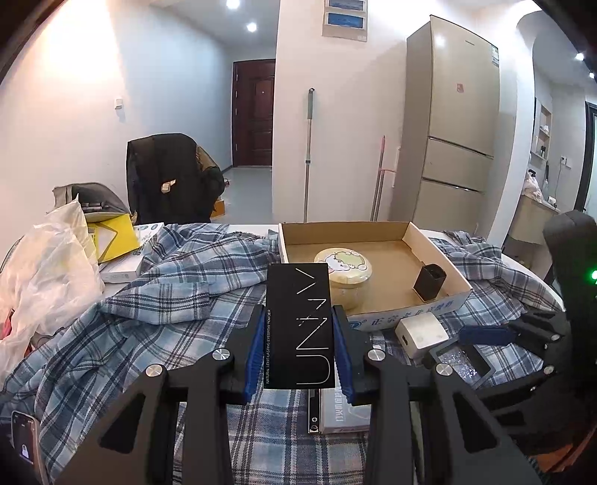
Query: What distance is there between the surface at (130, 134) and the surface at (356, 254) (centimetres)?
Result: about 211.4 centimetres
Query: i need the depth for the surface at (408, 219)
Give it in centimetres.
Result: about 135.5 centimetres
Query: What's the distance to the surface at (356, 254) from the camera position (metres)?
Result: about 0.275 metres
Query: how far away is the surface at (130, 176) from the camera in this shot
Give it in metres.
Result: about 1.074 metres
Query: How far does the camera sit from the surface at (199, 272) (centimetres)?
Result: about 27.1 centimetres
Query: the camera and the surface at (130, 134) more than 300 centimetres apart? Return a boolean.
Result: false
